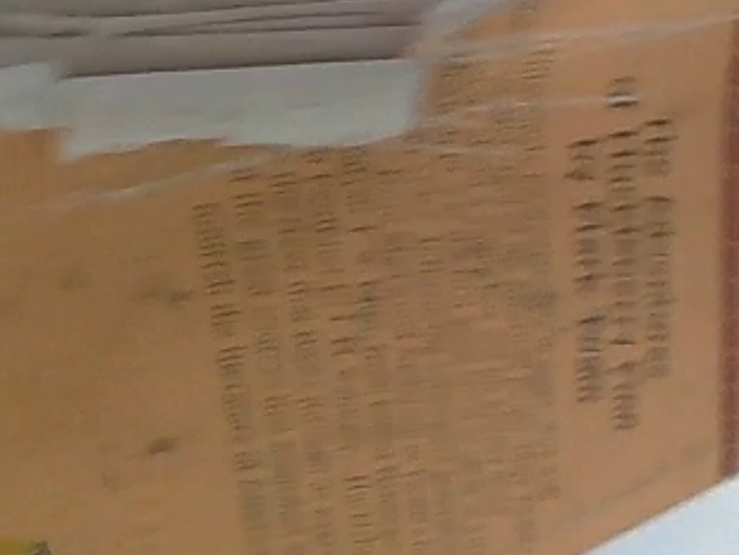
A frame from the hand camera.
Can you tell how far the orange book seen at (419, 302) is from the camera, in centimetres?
Roughly 13.8 cm.
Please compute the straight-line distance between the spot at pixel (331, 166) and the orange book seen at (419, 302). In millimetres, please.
Roughly 26 mm.
